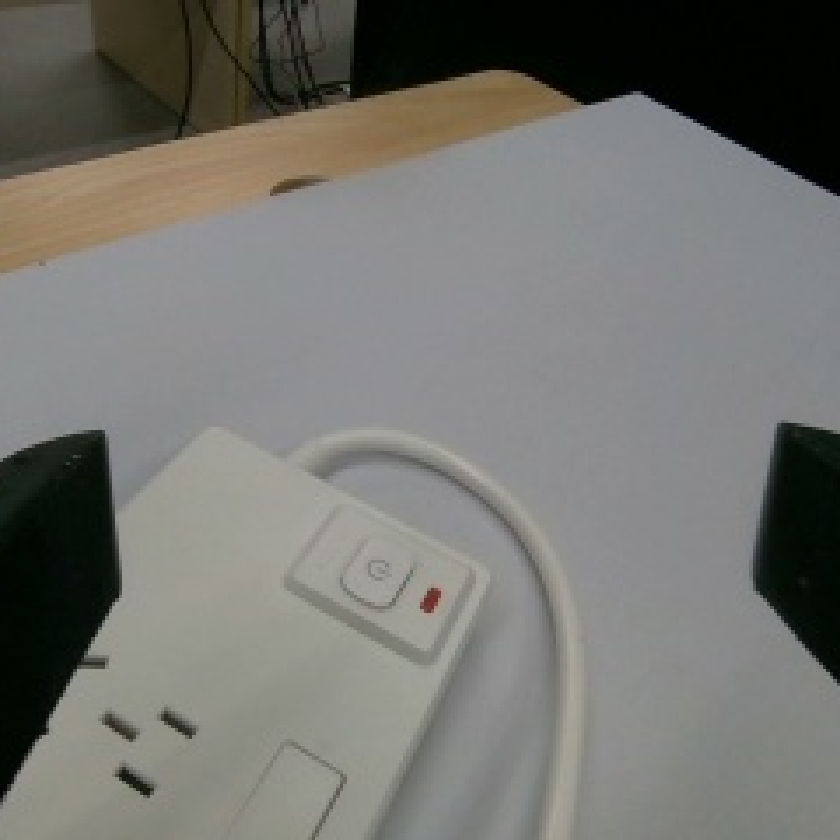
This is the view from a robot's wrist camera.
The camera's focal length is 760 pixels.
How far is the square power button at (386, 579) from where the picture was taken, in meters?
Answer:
0.175
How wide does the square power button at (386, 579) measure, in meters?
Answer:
0.036
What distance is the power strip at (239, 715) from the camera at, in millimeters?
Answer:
150
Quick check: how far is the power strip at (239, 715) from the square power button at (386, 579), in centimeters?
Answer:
4.5
